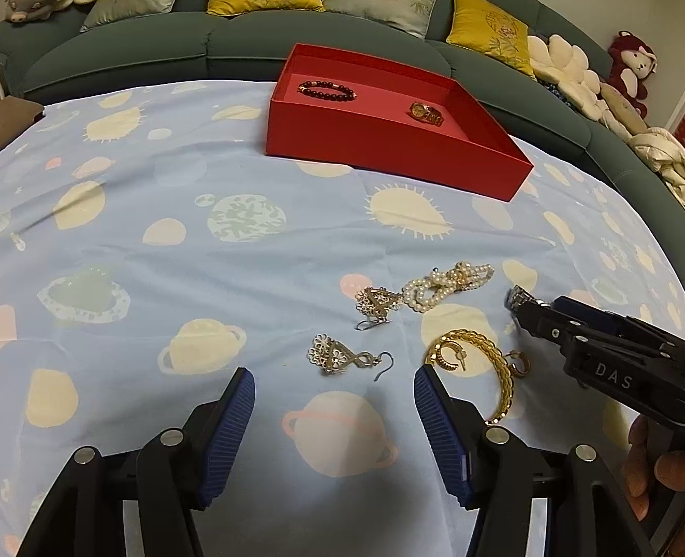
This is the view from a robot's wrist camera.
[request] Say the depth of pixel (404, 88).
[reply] 407 mm
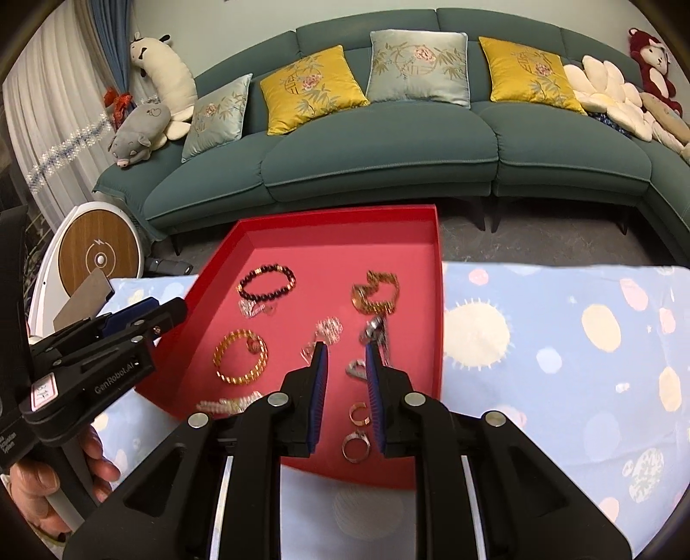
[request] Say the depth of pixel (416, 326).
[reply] 215 mm
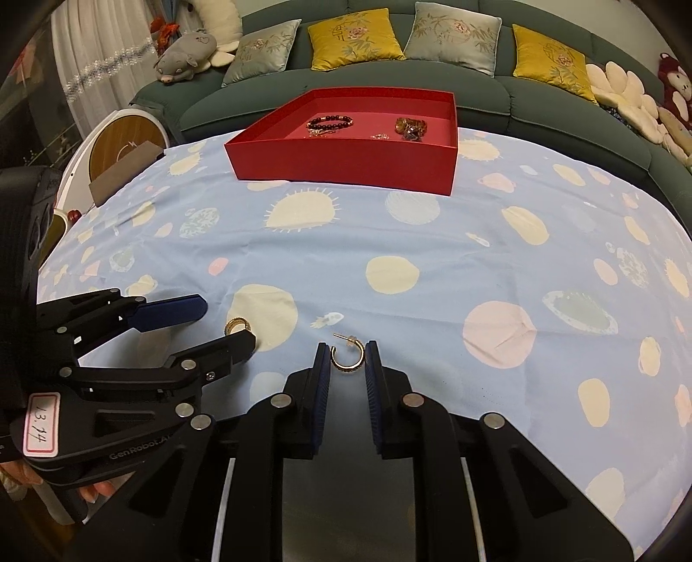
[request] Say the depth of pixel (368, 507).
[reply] 91 mm
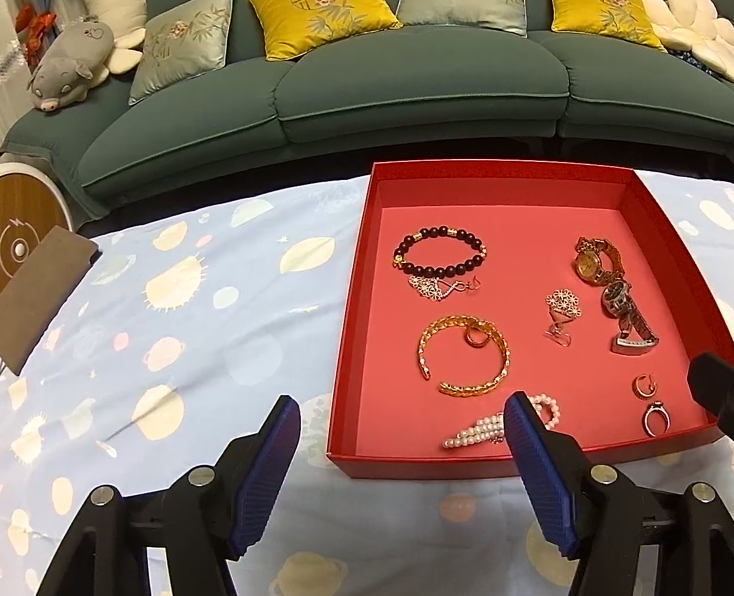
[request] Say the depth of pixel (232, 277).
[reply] 314 mm
